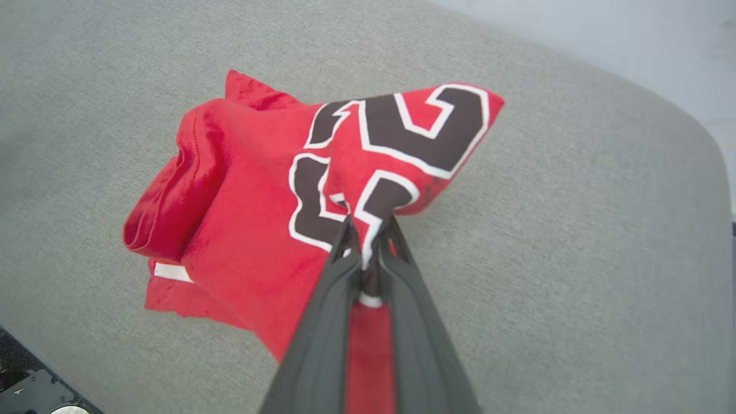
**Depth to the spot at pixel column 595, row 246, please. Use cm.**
Depth: 22.3 centimetres.

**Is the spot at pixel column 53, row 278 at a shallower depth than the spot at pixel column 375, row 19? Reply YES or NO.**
YES

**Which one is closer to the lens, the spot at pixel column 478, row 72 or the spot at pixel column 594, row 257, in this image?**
the spot at pixel column 594, row 257

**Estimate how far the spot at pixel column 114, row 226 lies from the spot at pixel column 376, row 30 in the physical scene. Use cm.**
I'd say 30.4 centimetres.

